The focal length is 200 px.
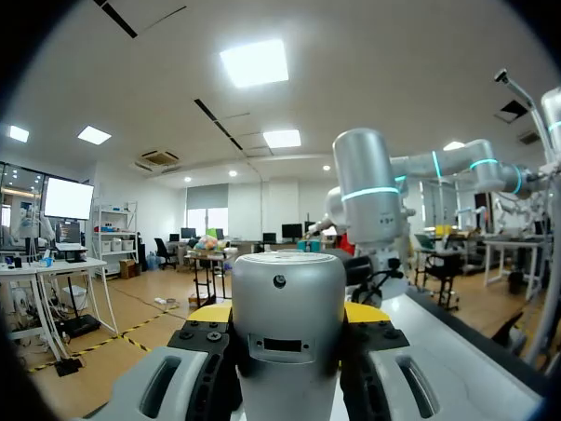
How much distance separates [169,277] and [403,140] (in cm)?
548.5

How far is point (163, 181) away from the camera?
472.7 centimetres

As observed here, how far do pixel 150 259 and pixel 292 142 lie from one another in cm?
435.4

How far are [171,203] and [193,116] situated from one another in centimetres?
362.9

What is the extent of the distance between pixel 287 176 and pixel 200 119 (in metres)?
3.024

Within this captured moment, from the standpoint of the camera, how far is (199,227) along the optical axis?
5318mm

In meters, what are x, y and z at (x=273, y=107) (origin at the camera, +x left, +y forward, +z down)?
(0.103, 2.407, -1.390)

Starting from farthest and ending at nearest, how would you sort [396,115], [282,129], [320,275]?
1. [282,129]
2. [396,115]
3. [320,275]

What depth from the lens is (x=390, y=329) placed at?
0.063 meters

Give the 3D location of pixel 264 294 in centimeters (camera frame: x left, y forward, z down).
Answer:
(0.6, 6.9, 3.1)

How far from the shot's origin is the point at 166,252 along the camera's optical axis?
452.7 cm

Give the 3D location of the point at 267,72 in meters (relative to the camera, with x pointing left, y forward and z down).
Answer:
(0.154, 1.654, -1.415)

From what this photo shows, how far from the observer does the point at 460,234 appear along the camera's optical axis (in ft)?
8.368

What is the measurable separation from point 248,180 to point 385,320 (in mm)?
5363

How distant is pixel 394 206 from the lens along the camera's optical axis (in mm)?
265

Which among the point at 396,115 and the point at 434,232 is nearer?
the point at 396,115

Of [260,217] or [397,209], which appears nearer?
[397,209]

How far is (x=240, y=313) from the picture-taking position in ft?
0.238

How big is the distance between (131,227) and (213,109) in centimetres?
366.6

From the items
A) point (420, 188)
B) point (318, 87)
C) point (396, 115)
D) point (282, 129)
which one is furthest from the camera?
point (420, 188)

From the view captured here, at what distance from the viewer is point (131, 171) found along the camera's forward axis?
3887 millimetres

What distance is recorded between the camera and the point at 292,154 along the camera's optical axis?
13.160 feet

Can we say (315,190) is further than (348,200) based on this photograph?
Yes
